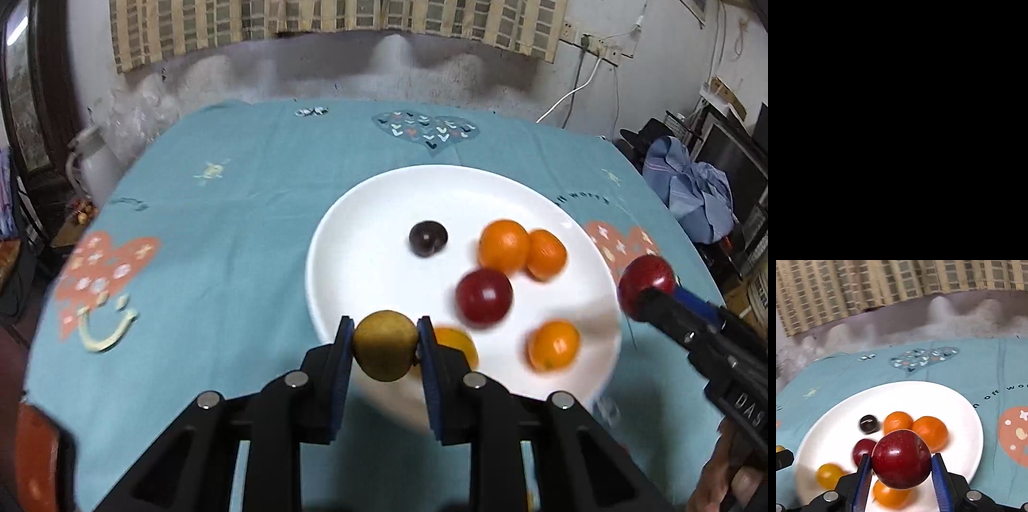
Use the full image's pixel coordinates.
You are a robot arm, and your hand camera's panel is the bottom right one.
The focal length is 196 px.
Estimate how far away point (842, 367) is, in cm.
55.3
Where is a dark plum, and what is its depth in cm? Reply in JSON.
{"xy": [868, 423], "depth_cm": 28.8}
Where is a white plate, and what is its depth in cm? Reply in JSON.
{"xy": [956, 405], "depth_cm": 26.7}
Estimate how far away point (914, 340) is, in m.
1.010
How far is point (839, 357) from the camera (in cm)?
63.6
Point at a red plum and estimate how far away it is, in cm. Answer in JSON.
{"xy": [901, 459], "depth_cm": 10.9}
